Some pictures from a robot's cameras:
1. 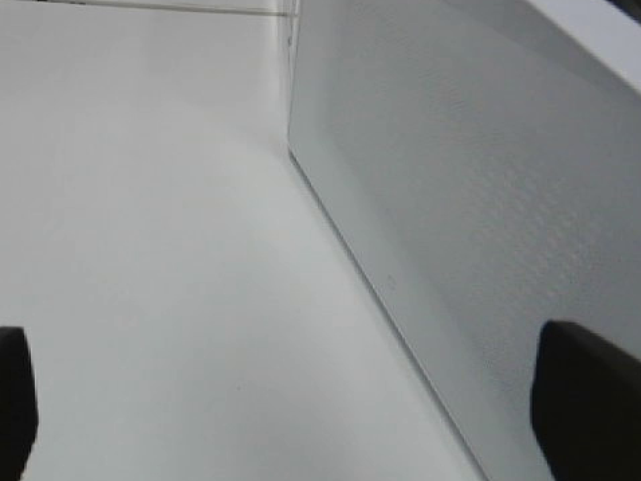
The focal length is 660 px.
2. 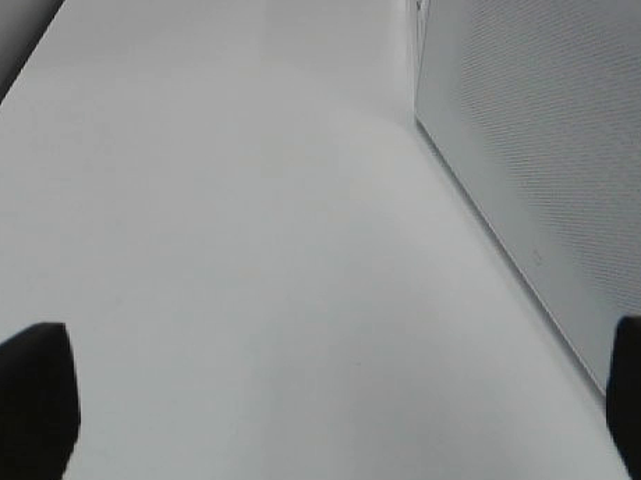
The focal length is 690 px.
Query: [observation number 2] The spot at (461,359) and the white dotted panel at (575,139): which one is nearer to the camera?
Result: The white dotted panel at (575,139)
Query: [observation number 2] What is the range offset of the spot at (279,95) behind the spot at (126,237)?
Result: 3.6 inches
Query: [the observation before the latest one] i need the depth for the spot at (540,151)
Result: 10.8 inches
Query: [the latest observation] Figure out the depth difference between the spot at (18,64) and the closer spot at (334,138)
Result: 4.1 inches
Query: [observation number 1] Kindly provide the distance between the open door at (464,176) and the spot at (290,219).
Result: 7.4 inches
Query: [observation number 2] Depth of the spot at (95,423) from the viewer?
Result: 14.9 inches
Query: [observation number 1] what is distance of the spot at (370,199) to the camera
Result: 16.8 inches
